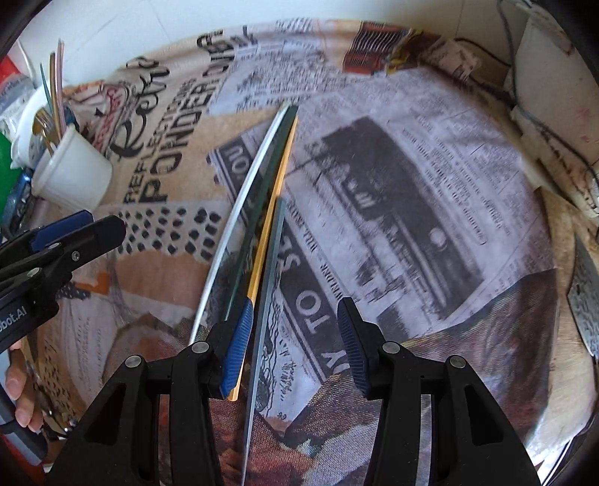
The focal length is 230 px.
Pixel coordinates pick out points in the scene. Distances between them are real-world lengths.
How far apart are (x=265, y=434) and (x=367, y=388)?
0.107 meters

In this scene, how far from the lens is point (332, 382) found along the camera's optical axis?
126mm

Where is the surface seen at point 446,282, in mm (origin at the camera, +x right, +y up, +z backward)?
(106, -24, -132)

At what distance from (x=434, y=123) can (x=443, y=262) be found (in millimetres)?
139

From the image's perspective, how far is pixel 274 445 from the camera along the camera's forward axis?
0.380 ft

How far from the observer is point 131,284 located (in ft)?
0.543

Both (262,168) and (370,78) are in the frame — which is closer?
(262,168)

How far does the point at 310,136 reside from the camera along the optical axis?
0.180 metres

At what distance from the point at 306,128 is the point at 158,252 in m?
0.166

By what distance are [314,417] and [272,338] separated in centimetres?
6.2

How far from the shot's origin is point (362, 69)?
20.5cm

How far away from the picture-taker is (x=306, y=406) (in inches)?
4.84

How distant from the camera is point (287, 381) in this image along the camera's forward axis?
13.0 cm

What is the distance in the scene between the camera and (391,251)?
0.473ft

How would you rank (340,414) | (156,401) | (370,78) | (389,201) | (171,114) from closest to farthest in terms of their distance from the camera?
(156,401) → (340,414) → (389,201) → (370,78) → (171,114)

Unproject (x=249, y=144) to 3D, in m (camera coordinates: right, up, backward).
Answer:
(-0.039, 0.091, -0.187)

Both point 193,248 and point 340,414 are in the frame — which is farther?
point 193,248
